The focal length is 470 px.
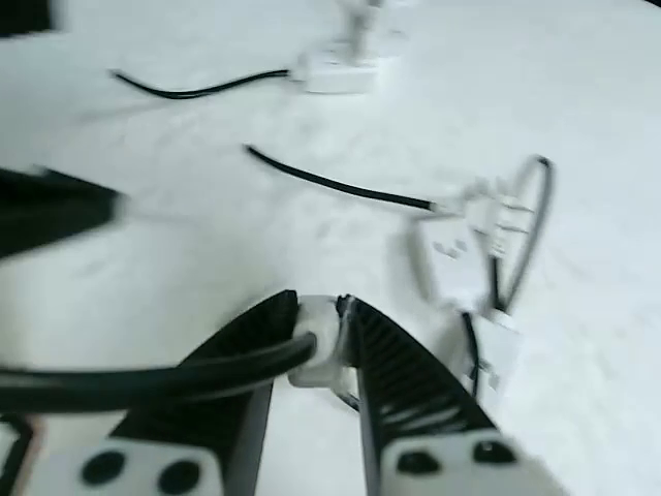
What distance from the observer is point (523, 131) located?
32.3 centimetres

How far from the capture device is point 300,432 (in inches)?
9.06

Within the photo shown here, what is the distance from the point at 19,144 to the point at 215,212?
141 millimetres

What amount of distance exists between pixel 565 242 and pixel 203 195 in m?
0.22

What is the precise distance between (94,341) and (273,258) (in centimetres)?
10.3

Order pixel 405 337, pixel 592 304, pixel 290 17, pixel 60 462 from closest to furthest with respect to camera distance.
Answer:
pixel 60 462 → pixel 405 337 → pixel 592 304 → pixel 290 17

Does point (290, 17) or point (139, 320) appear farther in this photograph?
point (290, 17)

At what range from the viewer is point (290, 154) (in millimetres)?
309

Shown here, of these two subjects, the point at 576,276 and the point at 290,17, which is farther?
the point at 290,17

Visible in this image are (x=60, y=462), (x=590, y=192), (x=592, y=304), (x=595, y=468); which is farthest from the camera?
(x=590, y=192)

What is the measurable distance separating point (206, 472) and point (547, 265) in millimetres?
254

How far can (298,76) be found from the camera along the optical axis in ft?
1.13

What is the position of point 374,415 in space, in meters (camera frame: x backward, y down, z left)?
(-0.089, 0.033, -0.009)

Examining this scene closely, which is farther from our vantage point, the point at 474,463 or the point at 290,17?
the point at 290,17

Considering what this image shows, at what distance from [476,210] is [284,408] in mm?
151

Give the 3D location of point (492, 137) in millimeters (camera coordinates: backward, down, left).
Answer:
(-320, -70, -114)

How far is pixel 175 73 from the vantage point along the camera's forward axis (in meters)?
0.34

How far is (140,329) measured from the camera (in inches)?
9.86

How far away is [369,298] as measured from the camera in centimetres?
26.3

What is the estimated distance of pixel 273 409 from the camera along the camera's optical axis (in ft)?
0.77

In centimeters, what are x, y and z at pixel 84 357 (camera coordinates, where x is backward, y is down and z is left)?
(-24.2, 5.9, 12.3)

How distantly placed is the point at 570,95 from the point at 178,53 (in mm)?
290

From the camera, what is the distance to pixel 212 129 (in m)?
0.32
